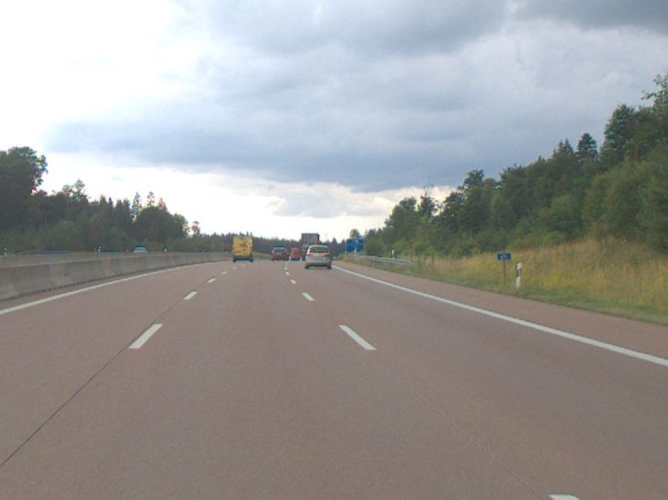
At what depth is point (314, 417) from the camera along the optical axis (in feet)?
39.5

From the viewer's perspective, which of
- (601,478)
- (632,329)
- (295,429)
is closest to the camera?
(601,478)

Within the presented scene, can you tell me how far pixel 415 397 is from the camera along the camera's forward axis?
13.8 meters

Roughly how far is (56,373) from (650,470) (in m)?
8.22

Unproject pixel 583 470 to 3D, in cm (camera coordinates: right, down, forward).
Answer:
(172, 145, 952)

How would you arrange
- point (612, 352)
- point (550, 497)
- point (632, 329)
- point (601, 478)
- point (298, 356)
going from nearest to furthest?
point (550, 497) < point (601, 478) < point (298, 356) < point (612, 352) < point (632, 329)

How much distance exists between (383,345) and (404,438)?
33.2ft

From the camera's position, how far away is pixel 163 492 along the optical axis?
8.36 metres

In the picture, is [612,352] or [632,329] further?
[632,329]

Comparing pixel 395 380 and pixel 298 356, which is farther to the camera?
pixel 298 356

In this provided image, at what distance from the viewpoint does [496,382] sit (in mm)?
15486

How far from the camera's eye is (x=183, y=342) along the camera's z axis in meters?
20.9

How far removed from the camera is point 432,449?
10.3 m

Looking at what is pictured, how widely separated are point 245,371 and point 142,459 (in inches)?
265

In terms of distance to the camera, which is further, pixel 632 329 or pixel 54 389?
pixel 632 329

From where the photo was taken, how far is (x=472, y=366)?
17518 millimetres

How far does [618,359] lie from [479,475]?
409 inches

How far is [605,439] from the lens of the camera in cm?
1102

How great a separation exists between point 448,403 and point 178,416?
9.35 ft

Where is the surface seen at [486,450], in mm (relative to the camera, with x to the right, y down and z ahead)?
(1139, 1437, 10331)

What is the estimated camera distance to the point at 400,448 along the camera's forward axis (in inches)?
405

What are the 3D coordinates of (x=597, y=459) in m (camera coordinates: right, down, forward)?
(1.91, 1.45, 10.01)

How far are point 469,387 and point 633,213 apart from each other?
41475 millimetres
